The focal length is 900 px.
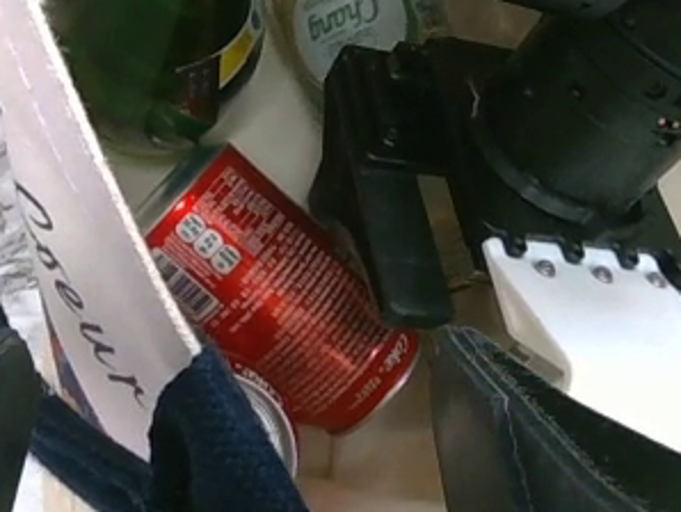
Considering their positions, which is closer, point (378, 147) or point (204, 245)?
point (378, 147)

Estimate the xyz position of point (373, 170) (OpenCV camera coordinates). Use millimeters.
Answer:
(9, -25, 260)

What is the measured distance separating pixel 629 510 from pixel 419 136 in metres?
0.198

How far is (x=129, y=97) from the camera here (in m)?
0.283

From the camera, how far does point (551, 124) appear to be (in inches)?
9.31

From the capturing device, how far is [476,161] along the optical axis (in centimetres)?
25.7

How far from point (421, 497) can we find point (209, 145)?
0.156m

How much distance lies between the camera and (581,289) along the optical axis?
0.793ft

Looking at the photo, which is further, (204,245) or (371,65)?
(204,245)

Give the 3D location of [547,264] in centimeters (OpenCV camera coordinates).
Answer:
(5.5, 0.2, 24.4)

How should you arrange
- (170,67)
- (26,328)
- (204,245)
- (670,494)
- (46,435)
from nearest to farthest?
(670,494)
(46,435)
(170,67)
(204,245)
(26,328)

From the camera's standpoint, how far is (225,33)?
0.254 meters

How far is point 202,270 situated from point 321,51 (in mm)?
95

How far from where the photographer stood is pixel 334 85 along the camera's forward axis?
27.6 cm

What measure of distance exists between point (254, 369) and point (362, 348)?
3.9 centimetres

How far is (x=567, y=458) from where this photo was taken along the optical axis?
9.1 cm

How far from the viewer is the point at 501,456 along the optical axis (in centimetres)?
10.7

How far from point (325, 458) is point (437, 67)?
0.173 meters

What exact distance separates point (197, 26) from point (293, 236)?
9.1 cm

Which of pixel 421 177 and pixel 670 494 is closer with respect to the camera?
pixel 670 494

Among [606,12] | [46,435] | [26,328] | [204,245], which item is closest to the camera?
[46,435]

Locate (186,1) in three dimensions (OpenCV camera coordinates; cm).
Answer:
(-4.1, -6.8, 23.4)

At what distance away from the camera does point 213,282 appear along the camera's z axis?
0.994 feet
